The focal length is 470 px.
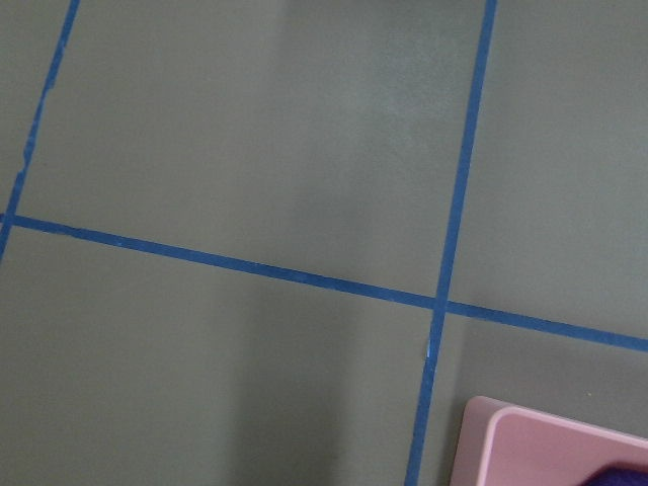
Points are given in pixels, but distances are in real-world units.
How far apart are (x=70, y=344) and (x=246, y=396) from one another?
166 millimetres

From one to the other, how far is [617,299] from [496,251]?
0.10m

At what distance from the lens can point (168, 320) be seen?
412mm

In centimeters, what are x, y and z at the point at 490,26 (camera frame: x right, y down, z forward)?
(15.2, -19.8, 43.1)

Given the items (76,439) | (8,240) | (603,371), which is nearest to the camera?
(603,371)

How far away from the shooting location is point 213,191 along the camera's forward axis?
427mm

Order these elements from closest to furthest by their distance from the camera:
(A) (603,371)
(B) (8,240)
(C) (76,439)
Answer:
(A) (603,371) < (C) (76,439) < (B) (8,240)

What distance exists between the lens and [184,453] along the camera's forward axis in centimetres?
39.4

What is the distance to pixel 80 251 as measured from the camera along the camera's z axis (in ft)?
1.40

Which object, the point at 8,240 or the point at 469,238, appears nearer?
the point at 469,238

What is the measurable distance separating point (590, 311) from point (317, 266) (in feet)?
0.76

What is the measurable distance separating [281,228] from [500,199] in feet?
0.63

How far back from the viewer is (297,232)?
41.5cm

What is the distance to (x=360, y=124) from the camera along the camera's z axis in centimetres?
42.5

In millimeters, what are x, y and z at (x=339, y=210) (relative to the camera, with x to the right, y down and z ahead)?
(13, -28, 415)

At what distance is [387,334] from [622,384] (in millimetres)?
191

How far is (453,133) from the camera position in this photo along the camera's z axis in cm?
41.8

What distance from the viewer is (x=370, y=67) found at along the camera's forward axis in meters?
0.43

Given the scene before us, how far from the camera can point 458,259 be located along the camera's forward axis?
0.40 m

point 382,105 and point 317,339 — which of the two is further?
point 382,105

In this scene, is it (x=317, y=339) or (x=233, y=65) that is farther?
(x=233, y=65)

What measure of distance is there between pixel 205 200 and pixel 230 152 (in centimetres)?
5.1

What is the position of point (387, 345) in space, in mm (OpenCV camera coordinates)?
(52, 88, 395)
